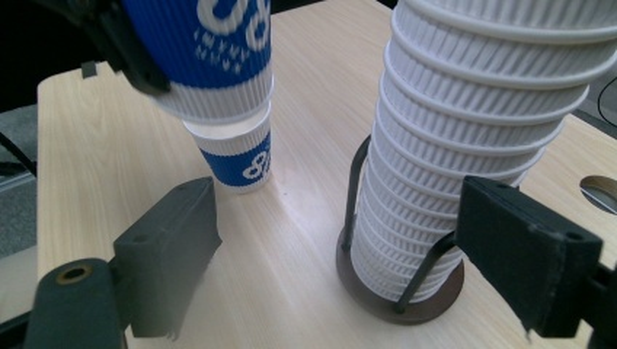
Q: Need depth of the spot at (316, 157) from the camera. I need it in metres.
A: 0.361 metres
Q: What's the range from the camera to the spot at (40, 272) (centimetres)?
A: 28.1 centimetres
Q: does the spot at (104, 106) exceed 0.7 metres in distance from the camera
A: no
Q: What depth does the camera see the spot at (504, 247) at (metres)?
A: 0.079 metres
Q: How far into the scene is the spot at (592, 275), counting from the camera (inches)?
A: 2.5 inches
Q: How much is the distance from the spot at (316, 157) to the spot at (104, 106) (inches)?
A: 12.2 inches
